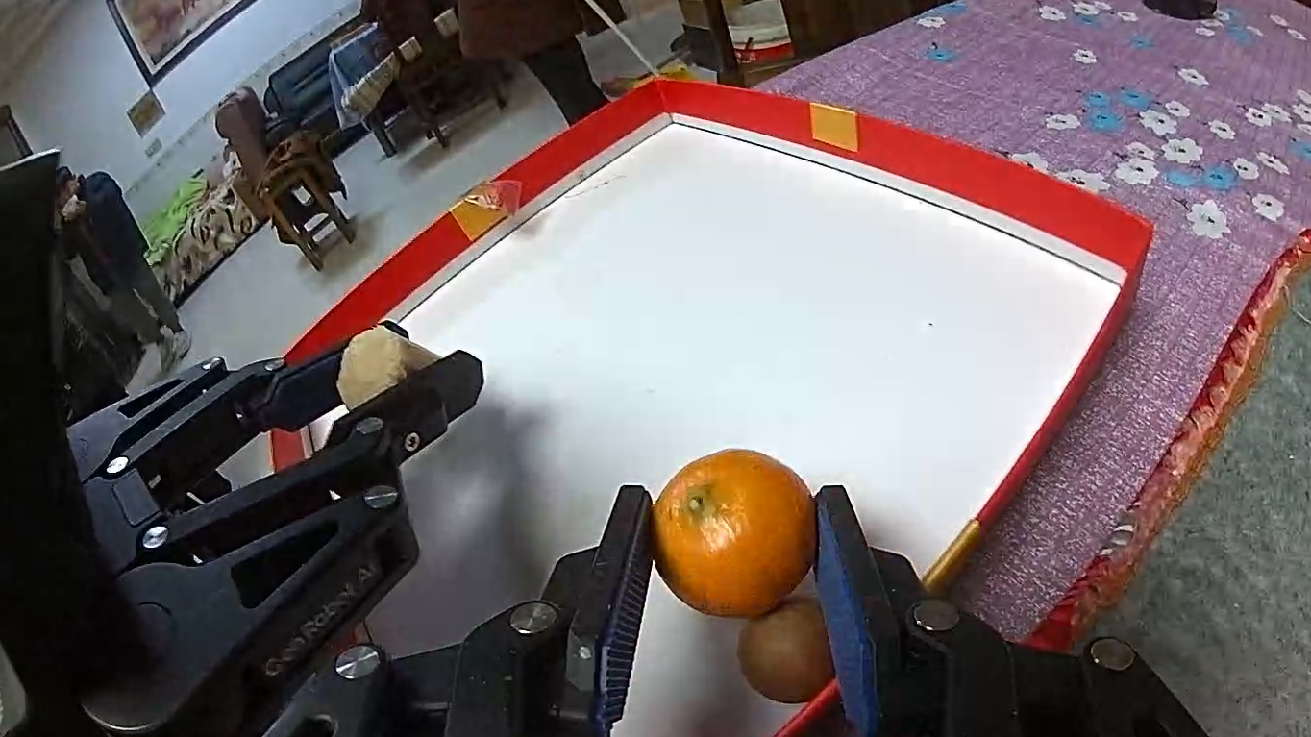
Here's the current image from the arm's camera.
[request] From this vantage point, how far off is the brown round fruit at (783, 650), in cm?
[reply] I'd estimate 10.6 centimeters.
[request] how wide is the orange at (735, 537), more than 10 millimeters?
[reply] yes
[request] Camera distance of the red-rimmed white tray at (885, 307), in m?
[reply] 0.183 meters.
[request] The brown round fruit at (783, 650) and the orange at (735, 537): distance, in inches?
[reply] Roughly 1.1 inches.
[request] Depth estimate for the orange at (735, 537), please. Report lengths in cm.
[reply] The orange at (735, 537) sits about 10.2 centimeters away.
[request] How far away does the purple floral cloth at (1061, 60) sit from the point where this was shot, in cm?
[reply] Looks like 29.6 centimeters.
